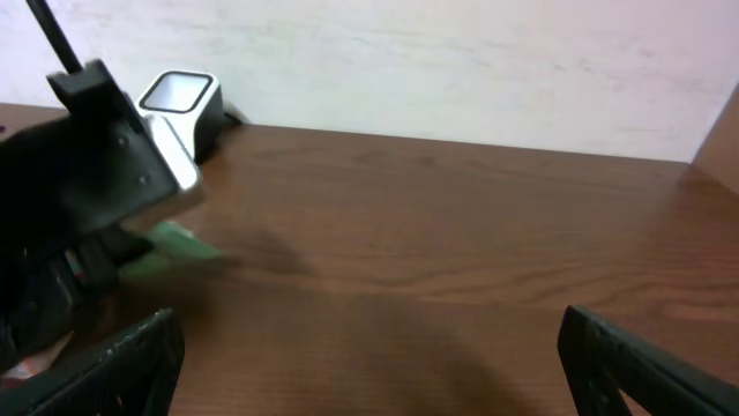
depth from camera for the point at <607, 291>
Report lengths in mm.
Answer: 347 mm
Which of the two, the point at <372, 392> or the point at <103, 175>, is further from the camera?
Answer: the point at <372, 392>
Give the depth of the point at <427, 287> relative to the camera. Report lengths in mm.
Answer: 331 mm
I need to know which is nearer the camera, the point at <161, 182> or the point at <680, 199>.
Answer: the point at <161, 182>
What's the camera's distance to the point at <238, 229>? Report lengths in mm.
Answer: 376 mm
